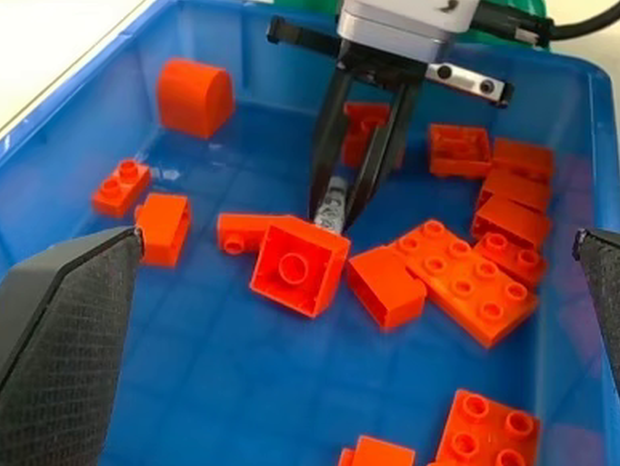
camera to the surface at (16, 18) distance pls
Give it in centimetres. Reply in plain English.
44.9 centimetres.
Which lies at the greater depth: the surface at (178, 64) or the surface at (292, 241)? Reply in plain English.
The surface at (178, 64) is further away.
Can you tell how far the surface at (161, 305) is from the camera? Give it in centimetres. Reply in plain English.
Roughly 26.0 centimetres.
